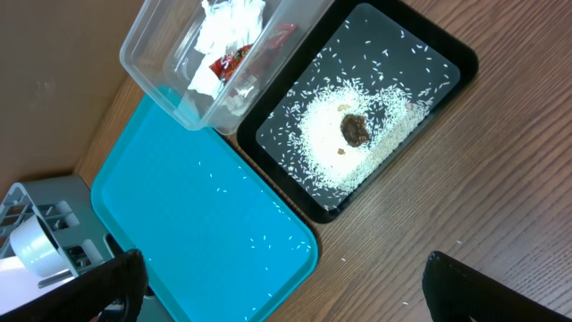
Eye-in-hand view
1. Robot self-check: advance 70 cm in gripper direction; still short of the teal tray seen at (188, 207)?
A) Yes B) No
B
2. What lateral offset separates the teal tray seen at (188, 207) from the gripper's fingertips?
A) 16.8 cm left B) 16.8 cm right
A
